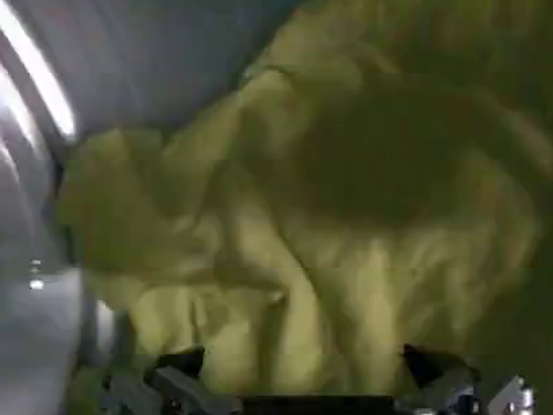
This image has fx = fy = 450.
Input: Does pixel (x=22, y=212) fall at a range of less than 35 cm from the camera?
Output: Yes.
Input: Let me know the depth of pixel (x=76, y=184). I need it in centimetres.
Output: It's about 26.6 cm away.
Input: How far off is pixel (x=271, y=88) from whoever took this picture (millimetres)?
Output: Approximately 271 mm.
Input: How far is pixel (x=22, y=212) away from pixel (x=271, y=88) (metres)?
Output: Around 0.168 m.
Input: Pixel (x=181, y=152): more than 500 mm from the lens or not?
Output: No.
